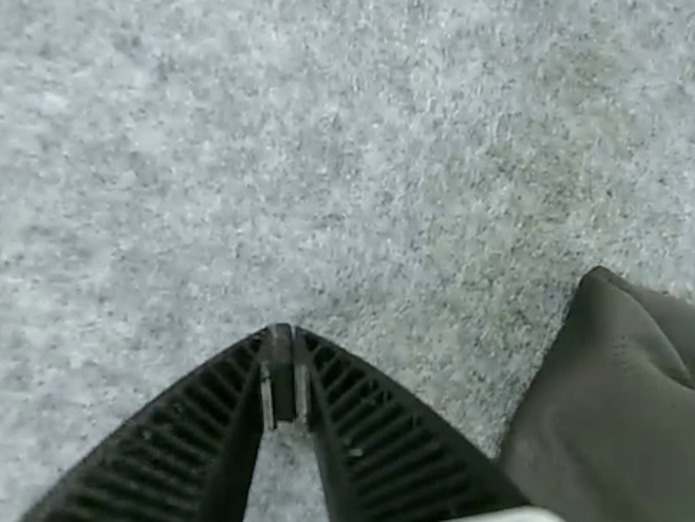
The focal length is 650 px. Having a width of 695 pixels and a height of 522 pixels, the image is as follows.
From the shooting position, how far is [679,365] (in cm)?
14.4

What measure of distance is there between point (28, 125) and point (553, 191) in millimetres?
111

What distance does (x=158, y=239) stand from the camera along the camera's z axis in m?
0.13

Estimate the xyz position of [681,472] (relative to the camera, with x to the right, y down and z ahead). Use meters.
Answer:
(0.068, 0.043, 0.138)

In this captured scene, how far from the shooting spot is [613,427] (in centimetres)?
14.0

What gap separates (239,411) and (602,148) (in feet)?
0.33

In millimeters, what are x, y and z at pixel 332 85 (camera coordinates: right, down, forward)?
(-3, -37, 136)

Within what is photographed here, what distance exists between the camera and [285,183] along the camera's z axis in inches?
5.28

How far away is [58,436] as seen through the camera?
127 mm

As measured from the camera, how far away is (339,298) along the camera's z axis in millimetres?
137

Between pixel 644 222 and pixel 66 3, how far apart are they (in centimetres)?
13.3

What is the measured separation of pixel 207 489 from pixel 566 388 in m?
0.09

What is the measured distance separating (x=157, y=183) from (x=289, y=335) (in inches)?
1.59

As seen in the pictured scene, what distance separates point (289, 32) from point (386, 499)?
0.306 ft

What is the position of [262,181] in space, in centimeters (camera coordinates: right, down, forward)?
(-1.8, -1.6, 13.3)

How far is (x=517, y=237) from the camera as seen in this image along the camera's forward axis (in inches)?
5.74

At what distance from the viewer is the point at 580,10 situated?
14.8cm

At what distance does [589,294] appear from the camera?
0.15 metres
